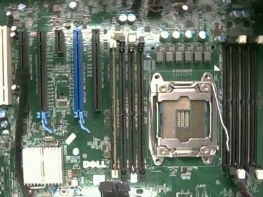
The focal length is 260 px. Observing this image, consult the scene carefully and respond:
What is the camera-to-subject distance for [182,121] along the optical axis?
293 millimetres

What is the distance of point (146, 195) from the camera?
289 mm

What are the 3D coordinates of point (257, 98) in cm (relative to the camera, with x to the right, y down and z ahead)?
(14.1, 0.0, 30.3)

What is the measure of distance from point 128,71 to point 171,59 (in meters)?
0.048

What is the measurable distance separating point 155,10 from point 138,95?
0.311ft

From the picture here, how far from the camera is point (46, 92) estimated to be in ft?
0.922

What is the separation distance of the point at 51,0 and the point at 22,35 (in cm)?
5.2

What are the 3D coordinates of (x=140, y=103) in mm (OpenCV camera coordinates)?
(10, 6, 287)

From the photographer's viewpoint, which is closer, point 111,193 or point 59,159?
point 111,193

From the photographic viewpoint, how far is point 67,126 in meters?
0.283

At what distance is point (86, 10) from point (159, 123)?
15.2cm

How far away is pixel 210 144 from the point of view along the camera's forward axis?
29.4 cm

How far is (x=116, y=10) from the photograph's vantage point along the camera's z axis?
11.45 inches

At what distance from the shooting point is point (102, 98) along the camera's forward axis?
28.7cm

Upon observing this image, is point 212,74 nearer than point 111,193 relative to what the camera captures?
No

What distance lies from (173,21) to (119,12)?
0.200 feet

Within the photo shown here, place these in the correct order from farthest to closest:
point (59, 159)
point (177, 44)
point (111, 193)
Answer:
point (177, 44) → point (59, 159) → point (111, 193)

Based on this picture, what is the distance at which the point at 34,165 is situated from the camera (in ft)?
0.882

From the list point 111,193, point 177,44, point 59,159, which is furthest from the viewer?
point 177,44

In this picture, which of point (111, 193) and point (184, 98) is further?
point (184, 98)

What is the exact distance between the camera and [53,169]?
271 millimetres

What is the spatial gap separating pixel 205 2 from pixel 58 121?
21.3cm

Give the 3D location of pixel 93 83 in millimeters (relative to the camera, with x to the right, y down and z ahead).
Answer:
(-42, -17, 280)
